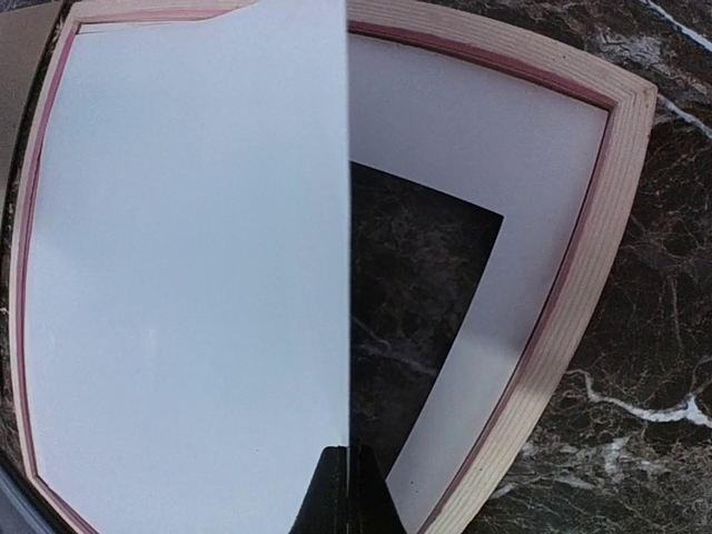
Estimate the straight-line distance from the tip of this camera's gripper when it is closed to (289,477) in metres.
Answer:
0.088

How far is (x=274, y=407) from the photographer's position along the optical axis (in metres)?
0.163

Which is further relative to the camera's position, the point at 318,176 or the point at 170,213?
the point at 170,213

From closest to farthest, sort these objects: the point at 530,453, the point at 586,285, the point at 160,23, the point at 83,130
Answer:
the point at 586,285 → the point at 530,453 → the point at 160,23 → the point at 83,130

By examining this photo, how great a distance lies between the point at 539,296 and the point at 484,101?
7.4 centimetres

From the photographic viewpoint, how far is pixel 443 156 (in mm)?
134

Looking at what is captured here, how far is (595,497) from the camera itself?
0.126 metres

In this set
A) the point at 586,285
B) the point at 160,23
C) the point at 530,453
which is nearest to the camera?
the point at 586,285

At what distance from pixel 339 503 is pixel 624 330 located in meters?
0.125

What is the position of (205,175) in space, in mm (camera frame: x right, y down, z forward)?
(-65, -43, 165)

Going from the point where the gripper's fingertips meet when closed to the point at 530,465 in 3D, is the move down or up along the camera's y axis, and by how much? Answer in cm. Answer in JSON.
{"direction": "down", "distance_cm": 3.3}

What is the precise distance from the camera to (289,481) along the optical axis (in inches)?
6.41

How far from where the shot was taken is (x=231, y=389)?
0.171 metres

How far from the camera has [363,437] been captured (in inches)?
6.13

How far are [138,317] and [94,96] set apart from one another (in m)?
0.140

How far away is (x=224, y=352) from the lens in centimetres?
17.0

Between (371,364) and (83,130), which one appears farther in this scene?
(83,130)

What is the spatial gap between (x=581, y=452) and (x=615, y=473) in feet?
0.079

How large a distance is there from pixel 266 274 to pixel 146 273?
0.252ft

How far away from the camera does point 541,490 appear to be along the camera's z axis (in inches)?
5.28

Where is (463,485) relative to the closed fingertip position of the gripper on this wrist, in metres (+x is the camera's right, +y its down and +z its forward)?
(0.046, 0.034, 0.035)

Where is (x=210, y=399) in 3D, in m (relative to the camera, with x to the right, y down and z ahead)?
(-0.068, 0.066, 0.176)

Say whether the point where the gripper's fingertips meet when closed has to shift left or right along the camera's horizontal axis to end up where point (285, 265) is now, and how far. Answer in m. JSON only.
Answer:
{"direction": "left", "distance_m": 0.025}

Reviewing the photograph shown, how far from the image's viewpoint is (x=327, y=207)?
0.150m

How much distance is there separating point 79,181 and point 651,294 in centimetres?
30.4

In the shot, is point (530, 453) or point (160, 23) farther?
point (160, 23)

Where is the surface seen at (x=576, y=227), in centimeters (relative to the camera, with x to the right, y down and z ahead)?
(8.2, -1.4, 11.8)
